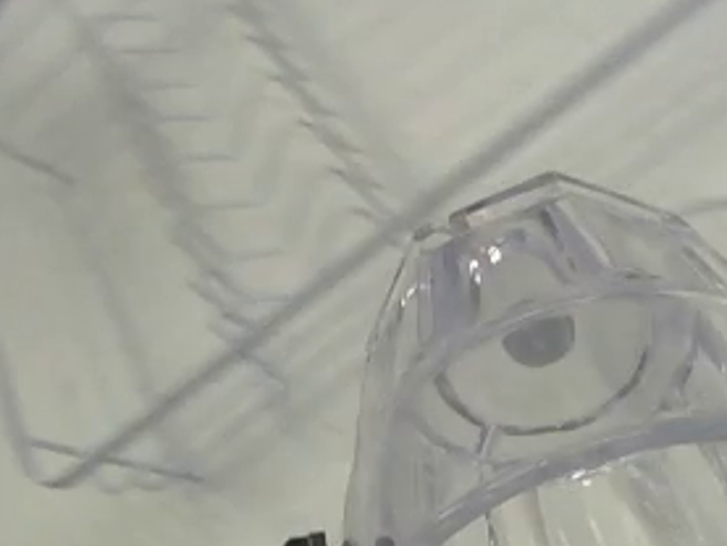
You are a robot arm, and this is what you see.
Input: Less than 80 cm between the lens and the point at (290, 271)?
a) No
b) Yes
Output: b) Yes
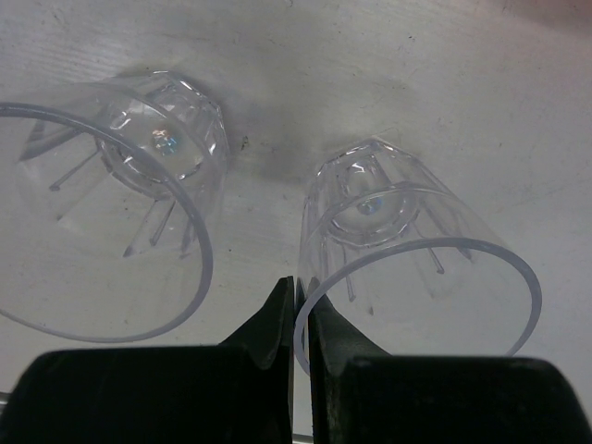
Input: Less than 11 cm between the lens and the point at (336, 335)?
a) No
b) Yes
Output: b) Yes
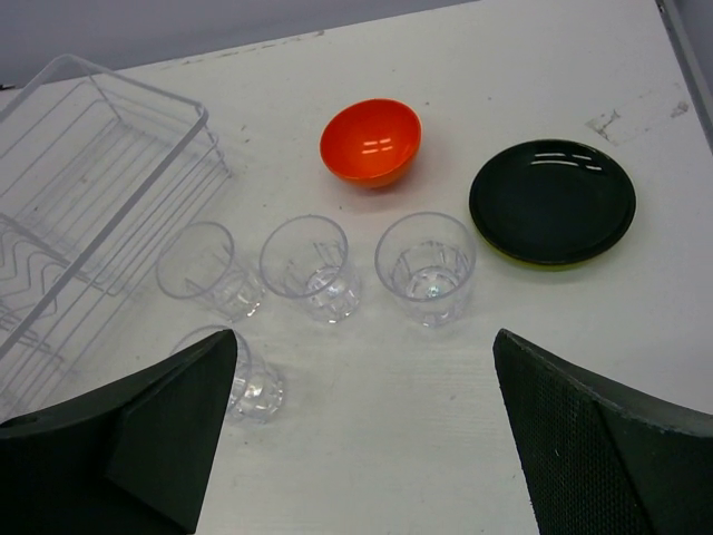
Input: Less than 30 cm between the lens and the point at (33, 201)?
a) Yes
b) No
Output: b) No
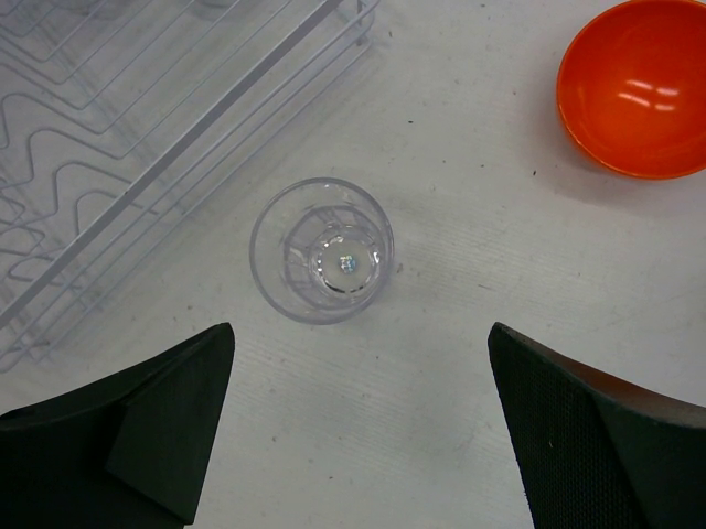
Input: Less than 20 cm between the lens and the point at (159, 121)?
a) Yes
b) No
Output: b) No
